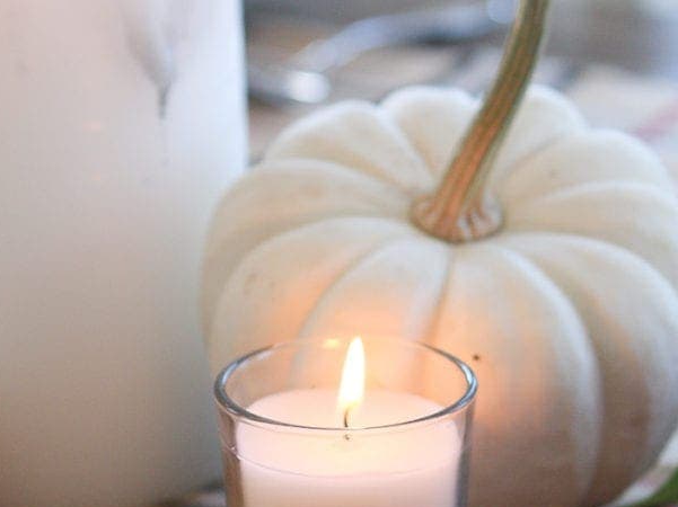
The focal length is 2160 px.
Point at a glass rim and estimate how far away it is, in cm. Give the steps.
Position in the image: (325, 341)
Endpoints: (214, 388), (477, 385)
Apparent size = sqrt((477 - 214)^2 + (388 - 385)^2) = 263 px
Actual size ≈ 5.7 cm
Distance = focal length * actual size / apparent size = 2160 * 5.7 / 263 = 46.8 cm
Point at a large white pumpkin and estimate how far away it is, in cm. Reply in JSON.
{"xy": [484, 299], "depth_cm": 50.3}
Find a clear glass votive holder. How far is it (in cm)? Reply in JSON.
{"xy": [353, 499], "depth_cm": 46.0}
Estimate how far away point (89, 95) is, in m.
0.531
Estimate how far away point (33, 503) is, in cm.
55.9
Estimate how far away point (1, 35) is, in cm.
52.2
